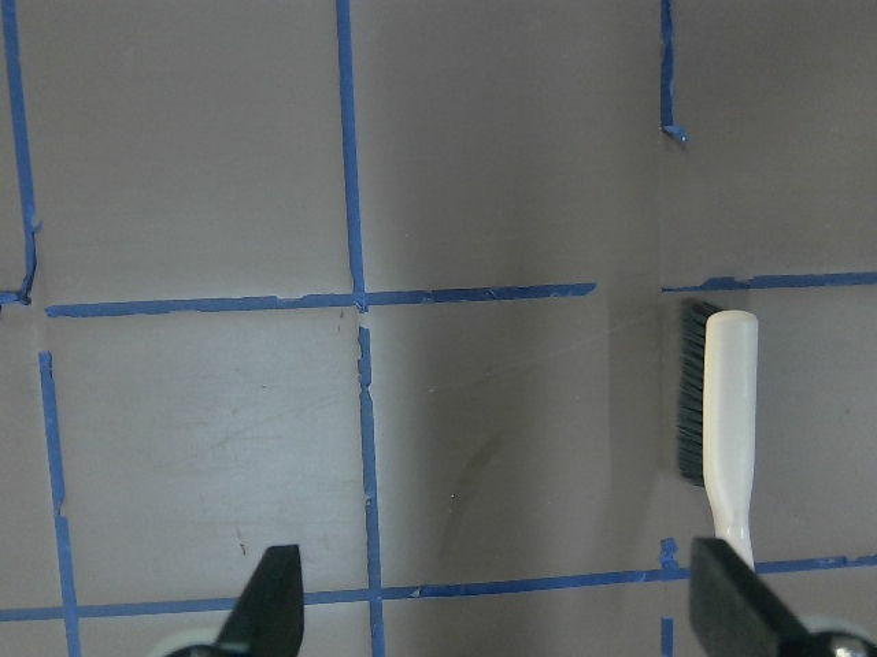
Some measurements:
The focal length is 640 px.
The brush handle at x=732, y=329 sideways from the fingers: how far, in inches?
7.7 in to the right

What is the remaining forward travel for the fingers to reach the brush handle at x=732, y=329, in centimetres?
30.5 cm

